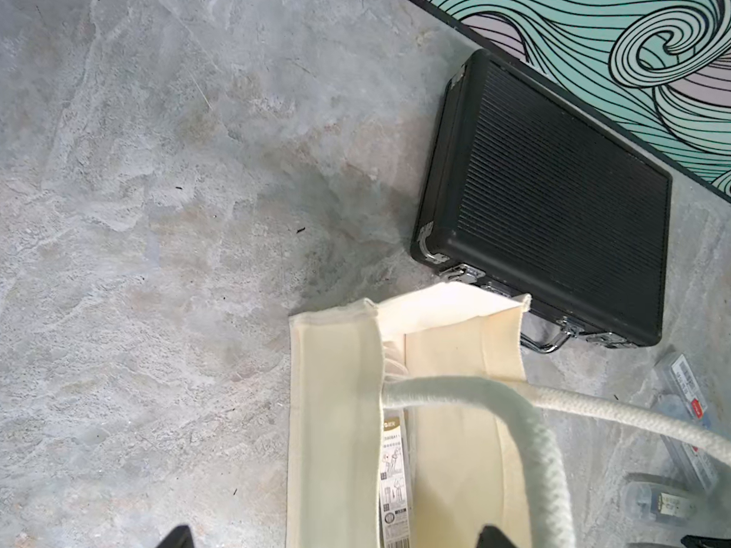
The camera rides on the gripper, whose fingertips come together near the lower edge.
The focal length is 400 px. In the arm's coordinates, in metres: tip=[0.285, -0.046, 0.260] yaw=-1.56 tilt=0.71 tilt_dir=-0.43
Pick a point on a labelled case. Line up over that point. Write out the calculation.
Labelled case: pixel (394, 492)
Where the gripper would land: (230, 427)
Error right in the image ≈ 0.129 m
Error up in the image ≈ -0.049 m
Image right, in the arm's axes = (cos(yaw), sin(yaw)) = (cos(-1.56), sin(-1.56)) = (0.011, -1.000)
Image up, in the arm's axes = (-sin(yaw), cos(yaw)) = (1.000, 0.011)
Move = error right * image right + error up * image up = 0.129 * (0.011, -1.000) + (-0.049) * (1.000, 0.011) = (-0.048, -0.130) m
New position = tip + move = (0.285, -0.046) + (-0.048, -0.130) = (0.237, -0.176) m
Distance to move = sqrt((-0.048)^2 + (-0.130)^2) = 0.139 m
Lined up before the move (within 0.02 m)? 0.139 >= 0.02, so no
